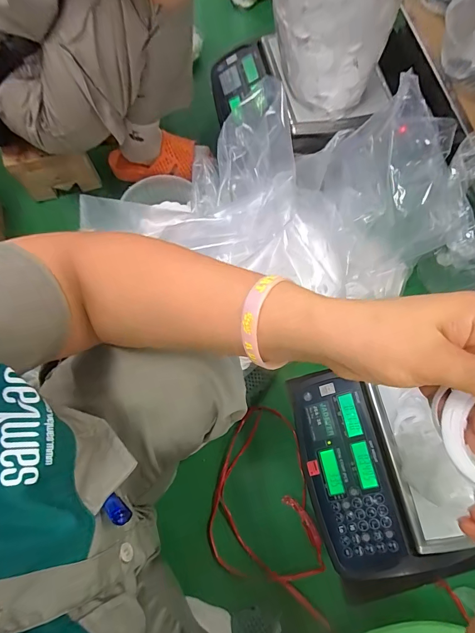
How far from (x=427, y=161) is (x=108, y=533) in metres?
0.679

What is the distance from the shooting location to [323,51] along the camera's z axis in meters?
0.737

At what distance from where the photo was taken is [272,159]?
57.1 cm

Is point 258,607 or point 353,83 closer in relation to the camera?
point 258,607

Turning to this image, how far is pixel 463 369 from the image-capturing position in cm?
15.1

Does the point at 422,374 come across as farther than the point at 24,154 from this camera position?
No

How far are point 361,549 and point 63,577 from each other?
45.4cm

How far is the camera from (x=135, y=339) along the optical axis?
275 mm

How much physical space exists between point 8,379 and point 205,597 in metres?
0.503

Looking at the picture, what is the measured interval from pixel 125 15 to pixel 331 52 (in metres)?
0.365

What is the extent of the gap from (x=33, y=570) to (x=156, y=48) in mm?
768

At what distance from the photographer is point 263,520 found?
2.389 feet

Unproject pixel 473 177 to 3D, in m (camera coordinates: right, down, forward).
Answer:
(0.443, -0.237, 0.657)

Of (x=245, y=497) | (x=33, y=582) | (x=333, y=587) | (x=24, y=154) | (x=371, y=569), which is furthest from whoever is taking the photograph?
(x=24, y=154)

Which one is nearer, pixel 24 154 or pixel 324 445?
pixel 324 445

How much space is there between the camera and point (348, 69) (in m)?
0.753

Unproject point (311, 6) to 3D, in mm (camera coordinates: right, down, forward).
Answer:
(138, -503, 704)

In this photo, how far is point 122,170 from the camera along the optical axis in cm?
97.2

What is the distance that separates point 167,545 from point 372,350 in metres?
0.556

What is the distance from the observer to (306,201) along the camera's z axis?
2.301 feet

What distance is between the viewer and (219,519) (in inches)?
21.65

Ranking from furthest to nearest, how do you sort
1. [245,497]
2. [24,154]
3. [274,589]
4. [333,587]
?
[24,154]
[245,497]
[333,587]
[274,589]

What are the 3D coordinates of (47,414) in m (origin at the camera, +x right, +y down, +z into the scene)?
(-0.118, 0.067, 0.214)
